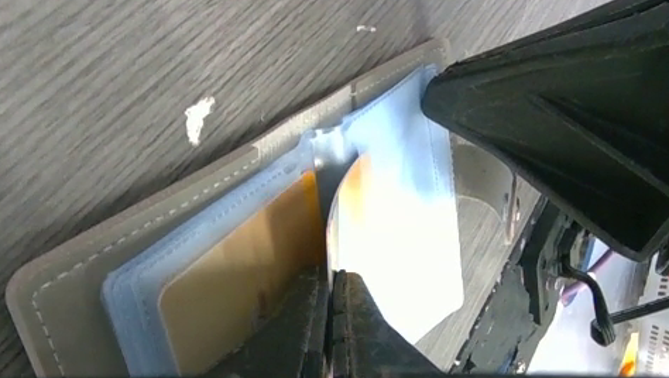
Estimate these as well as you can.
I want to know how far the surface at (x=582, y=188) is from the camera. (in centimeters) 17.8 cm
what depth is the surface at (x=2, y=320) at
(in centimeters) 10.0 cm
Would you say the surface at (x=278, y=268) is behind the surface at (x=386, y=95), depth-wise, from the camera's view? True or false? False
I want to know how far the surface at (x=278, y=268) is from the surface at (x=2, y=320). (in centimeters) 6.2 cm
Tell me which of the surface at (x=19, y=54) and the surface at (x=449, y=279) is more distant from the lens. The surface at (x=449, y=279)
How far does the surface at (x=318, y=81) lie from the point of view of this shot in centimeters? 15.9 cm
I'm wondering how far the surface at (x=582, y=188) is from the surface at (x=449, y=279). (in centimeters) 6.8 cm
